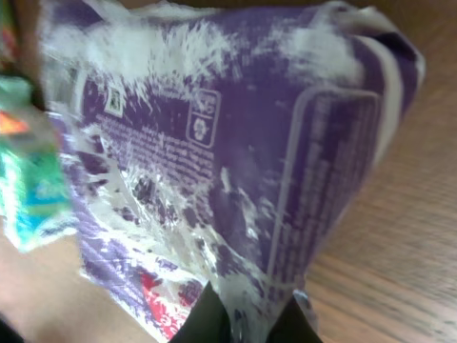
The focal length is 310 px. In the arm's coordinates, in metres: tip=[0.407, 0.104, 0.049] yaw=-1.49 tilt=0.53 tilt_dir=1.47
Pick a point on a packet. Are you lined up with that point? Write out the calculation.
Packet: pixel (228, 110)
Going straight down, the gripper lands at: (305, 213)
Offset right in the picture ≈ -0.006 m
Offset up in the picture ≈ 0.053 m
Picture right, in the arm's axes = (cos(yaw), sin(yaw)) = (cos(-1.49), sin(-1.49)) = (0.081, -0.997)
Picture up, in the arm's axes = (-sin(yaw), cos(yaw)) = (0.997, 0.081)
Move = offset right · picture right + offset up · picture up = -0.006 · (0.081, -0.997) + 0.053 · (0.997, 0.081) = (0.052, 0.010) m
New position = tip + move = (0.407, 0.104) + (0.052, 0.010) = (0.459, 0.114) m
Distance to move = √(0.052² + 0.010²) = 0.053 m
Lined up (within 0.02 m)? 0.053 ≥ 0.02, so no
